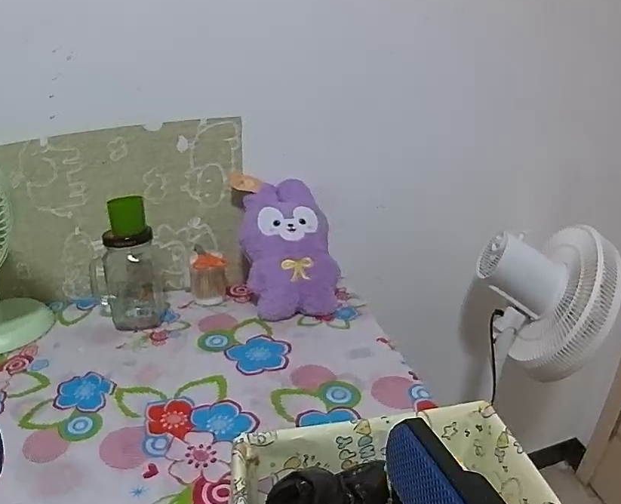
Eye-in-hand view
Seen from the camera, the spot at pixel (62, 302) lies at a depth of 71.3 cm.
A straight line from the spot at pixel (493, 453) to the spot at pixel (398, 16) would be 69.4 cm long.
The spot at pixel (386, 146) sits 79.6 cm from the camera.
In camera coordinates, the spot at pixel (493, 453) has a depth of 29.9 cm.
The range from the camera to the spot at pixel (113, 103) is 65.9 cm.
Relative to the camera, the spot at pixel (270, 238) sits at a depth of 67.9 cm.
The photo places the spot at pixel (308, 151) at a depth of 76.4 cm.
